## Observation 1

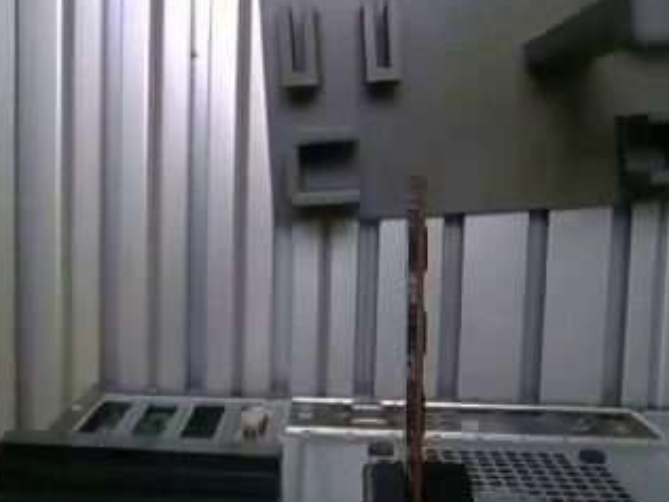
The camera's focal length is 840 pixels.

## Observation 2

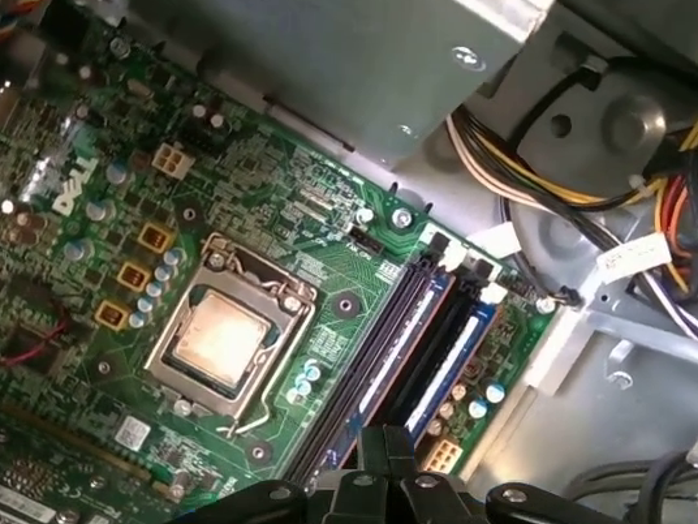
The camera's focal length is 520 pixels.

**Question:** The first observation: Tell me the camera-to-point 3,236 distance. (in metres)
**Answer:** 0.383 meters.

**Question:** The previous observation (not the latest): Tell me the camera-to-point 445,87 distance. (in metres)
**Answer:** 0.373 meters.

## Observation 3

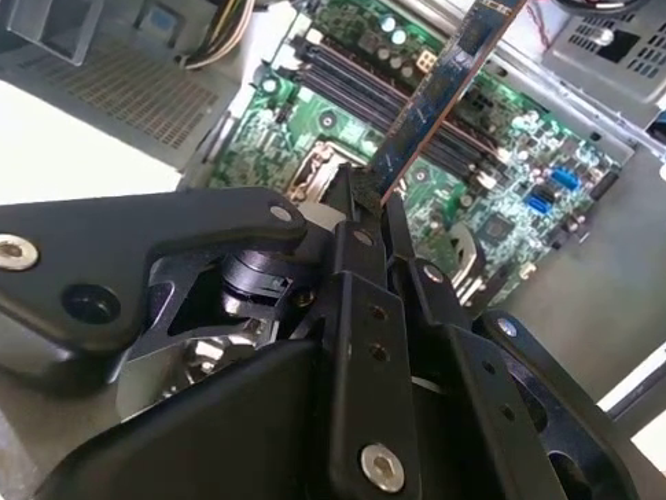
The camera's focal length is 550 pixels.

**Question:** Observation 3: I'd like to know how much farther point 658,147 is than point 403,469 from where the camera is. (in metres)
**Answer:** 0.158 meters.

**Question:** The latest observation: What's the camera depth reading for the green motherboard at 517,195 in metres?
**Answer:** 0.383 meters.

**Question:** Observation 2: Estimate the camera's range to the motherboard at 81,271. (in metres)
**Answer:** 0.212 meters.

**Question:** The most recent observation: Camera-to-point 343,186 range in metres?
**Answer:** 0.151 meters.

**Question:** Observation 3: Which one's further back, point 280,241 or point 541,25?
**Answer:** Point 541,25.

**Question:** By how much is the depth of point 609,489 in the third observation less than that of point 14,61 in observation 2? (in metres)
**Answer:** 0.087 meters.

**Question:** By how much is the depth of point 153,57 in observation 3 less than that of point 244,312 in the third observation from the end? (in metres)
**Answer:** 0.071 meters.

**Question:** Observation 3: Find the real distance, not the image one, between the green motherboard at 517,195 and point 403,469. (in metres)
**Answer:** 0.347 meters.

